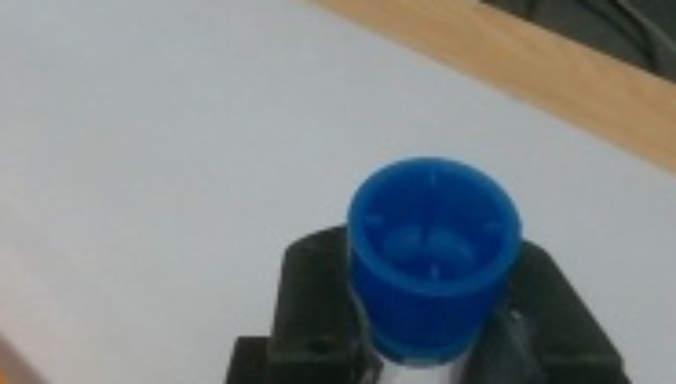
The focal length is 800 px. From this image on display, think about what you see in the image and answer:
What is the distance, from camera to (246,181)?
0.349 metres

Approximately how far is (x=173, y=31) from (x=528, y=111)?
0.632 feet

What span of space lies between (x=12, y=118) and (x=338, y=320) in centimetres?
34.0

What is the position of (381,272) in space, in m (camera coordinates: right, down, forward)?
(0.004, 0.008, 0.079)

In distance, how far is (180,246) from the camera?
0.319 metres

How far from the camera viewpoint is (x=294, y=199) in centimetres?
34.2

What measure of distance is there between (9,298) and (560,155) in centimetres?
24.3

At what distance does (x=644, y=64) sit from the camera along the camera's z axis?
1.549m

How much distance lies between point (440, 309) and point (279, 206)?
0.854 ft

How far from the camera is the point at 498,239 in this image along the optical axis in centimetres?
8.1

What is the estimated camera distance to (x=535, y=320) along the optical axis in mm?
80

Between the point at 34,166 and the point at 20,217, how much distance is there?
0.032 meters

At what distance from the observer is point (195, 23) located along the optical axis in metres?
0.443

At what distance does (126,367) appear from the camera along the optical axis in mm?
276

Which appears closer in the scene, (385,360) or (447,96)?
(385,360)

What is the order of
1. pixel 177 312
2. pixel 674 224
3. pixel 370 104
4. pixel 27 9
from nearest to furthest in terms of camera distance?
pixel 177 312 → pixel 674 224 → pixel 370 104 → pixel 27 9

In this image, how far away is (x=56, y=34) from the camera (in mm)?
432

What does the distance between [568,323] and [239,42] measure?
1.213 feet

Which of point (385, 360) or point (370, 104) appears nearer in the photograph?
point (385, 360)

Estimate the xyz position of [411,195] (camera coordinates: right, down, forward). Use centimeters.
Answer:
(0.8, 0.1, 8.4)

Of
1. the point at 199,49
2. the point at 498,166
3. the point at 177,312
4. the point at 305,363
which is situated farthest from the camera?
the point at 199,49

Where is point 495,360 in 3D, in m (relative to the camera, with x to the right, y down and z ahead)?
(0.017, 0.018, 0.084)

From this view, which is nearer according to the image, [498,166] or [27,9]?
[498,166]
